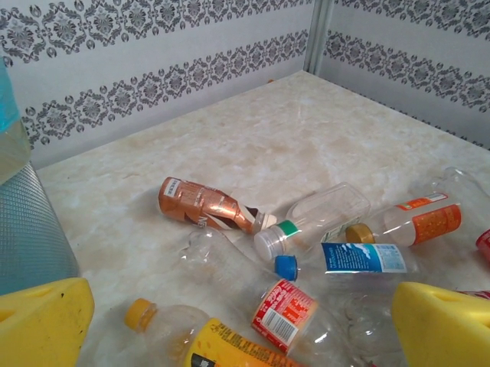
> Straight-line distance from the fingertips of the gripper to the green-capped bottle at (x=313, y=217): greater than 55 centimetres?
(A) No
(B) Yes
(A) No
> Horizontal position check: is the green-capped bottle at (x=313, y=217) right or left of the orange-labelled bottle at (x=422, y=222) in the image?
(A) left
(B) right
(A) left
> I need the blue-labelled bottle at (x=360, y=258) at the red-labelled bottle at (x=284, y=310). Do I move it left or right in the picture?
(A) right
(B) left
(B) left
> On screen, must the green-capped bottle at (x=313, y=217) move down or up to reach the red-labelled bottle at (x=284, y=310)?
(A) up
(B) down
(B) down
